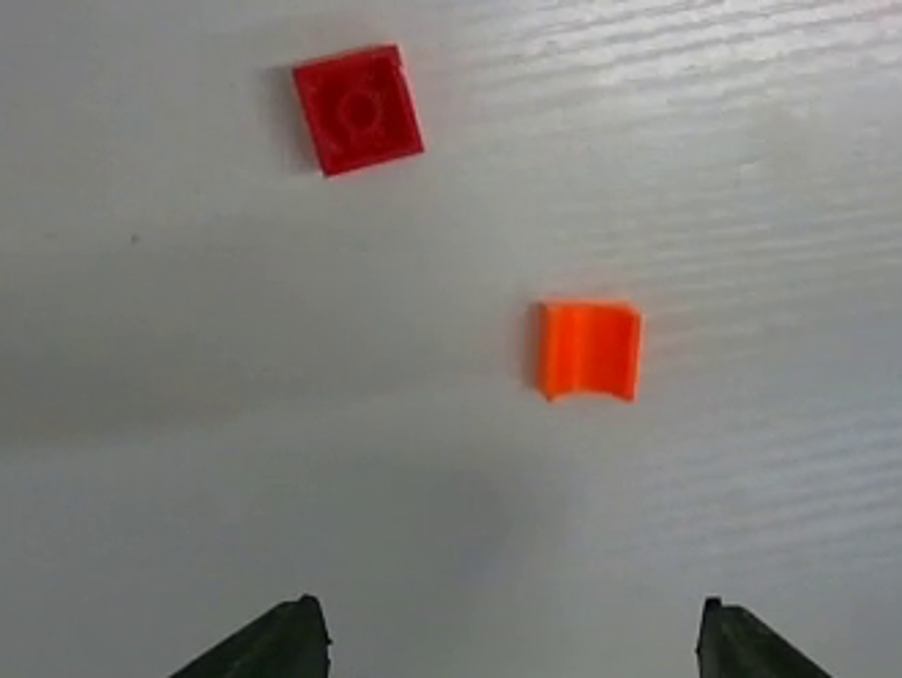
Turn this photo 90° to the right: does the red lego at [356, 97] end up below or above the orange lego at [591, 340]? above
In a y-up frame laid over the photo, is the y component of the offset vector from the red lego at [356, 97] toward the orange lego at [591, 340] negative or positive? negative
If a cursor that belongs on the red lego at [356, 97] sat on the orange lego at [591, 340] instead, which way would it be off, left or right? right
